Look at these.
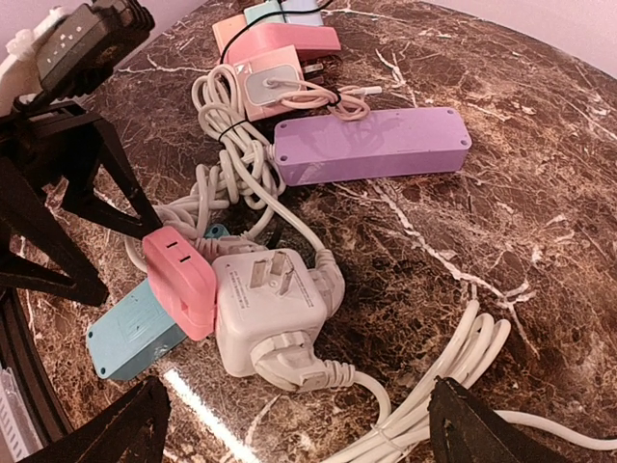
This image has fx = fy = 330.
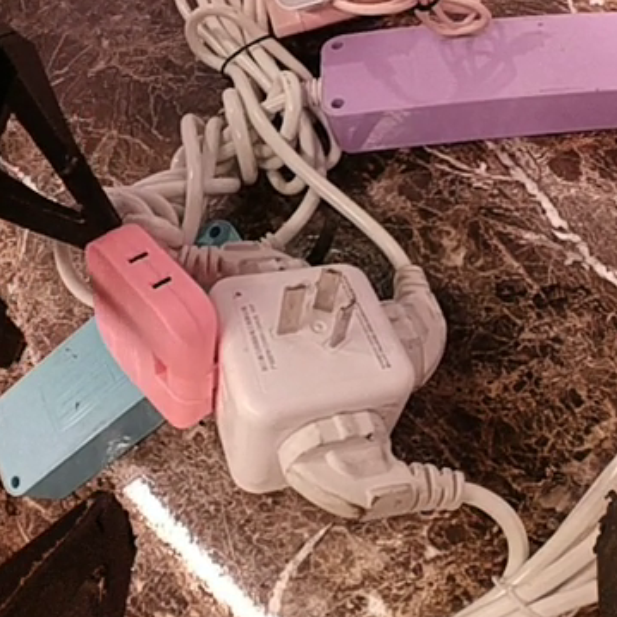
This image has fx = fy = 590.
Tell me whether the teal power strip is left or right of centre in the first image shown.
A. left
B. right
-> A
